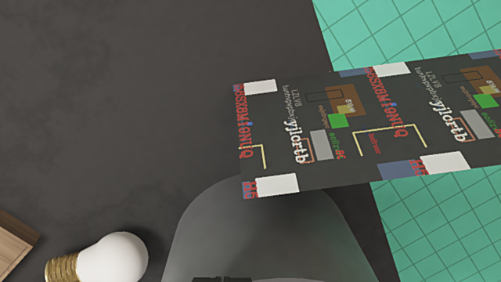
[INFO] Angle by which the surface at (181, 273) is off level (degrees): 87
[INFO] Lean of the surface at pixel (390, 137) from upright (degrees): 19
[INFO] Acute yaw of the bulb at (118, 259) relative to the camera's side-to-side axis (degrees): 13
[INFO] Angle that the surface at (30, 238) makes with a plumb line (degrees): 0
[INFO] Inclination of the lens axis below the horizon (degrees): 66
